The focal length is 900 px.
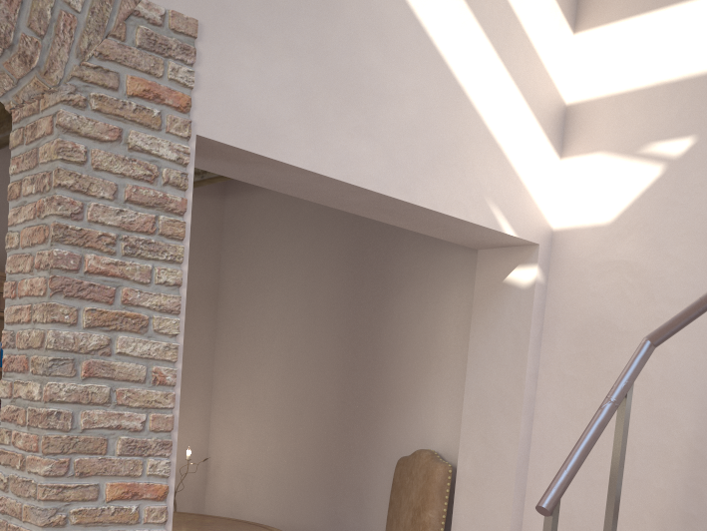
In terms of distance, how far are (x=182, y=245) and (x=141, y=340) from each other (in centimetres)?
35

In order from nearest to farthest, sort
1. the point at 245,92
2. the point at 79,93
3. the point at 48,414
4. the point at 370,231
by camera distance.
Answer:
the point at 48,414 → the point at 79,93 → the point at 245,92 → the point at 370,231

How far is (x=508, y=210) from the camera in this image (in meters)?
4.19

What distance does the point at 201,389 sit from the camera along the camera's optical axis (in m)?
6.43

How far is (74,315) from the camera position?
9.38 feet

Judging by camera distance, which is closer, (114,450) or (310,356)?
(114,450)

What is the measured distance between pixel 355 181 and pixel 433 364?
1.51m

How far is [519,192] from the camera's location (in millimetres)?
4240

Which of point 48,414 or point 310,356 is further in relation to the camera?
point 310,356

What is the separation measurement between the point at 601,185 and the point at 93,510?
2639 millimetres

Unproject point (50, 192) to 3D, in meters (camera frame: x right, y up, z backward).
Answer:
(-0.90, 0.20, -2.92)

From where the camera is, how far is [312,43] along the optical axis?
3.54m

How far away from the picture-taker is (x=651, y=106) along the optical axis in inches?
162

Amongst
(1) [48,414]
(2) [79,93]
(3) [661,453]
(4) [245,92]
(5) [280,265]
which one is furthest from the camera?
(5) [280,265]

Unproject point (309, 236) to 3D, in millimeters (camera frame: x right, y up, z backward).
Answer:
(-267, 164, -5867)

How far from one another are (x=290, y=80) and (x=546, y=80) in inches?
56.5

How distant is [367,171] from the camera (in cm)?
367

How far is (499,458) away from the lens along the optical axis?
4253mm

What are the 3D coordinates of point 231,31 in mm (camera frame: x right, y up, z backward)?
(-391, 732, -3328)

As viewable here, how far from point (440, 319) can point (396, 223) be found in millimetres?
837

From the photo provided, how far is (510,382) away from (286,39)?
1.80 metres

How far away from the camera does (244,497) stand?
5994mm

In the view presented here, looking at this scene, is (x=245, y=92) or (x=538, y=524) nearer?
(x=245, y=92)
